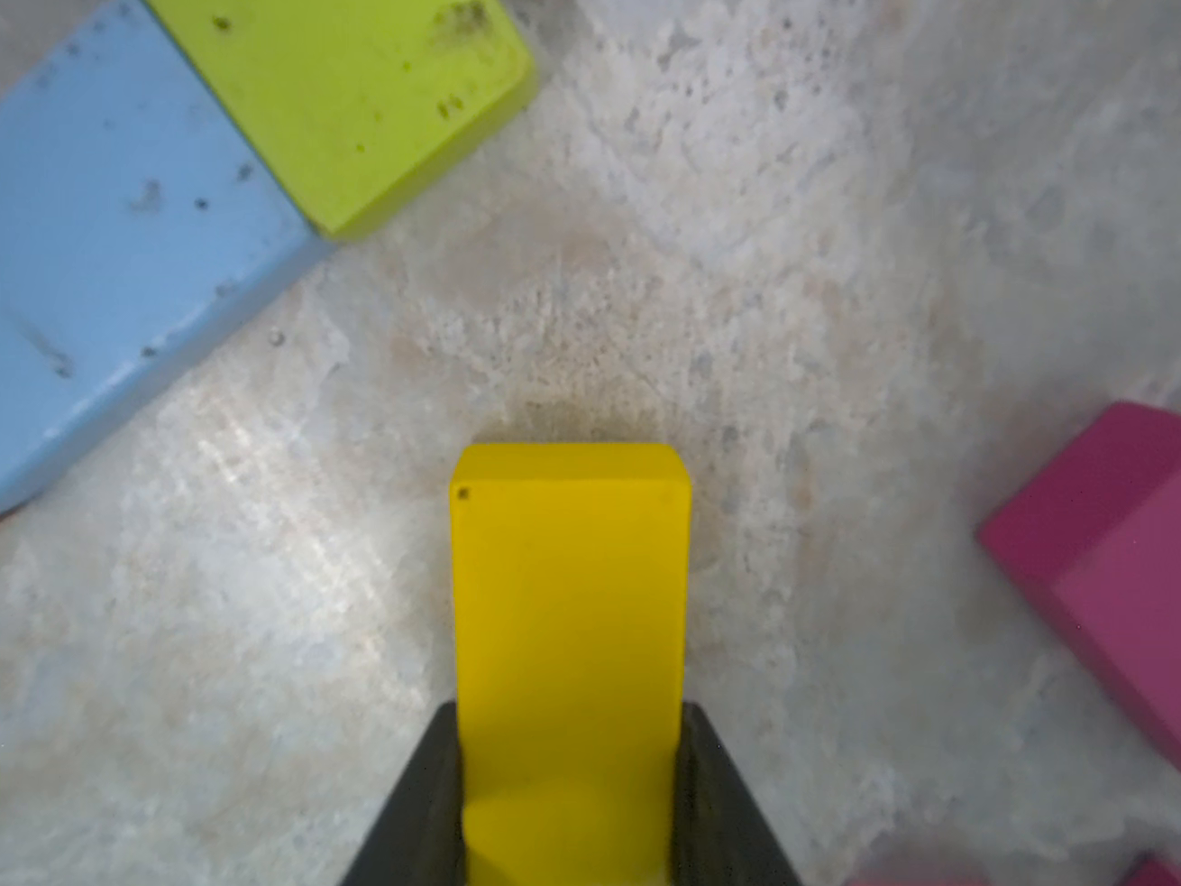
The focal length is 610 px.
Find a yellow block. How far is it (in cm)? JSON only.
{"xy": [570, 517], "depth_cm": 7.4}
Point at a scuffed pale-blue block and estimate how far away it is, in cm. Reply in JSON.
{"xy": [101, 227], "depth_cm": 6.8}
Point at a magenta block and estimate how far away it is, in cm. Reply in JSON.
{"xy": [1153, 555], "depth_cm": 8.2}
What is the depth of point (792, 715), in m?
0.099
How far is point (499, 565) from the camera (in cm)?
7.5
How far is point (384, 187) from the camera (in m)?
0.068
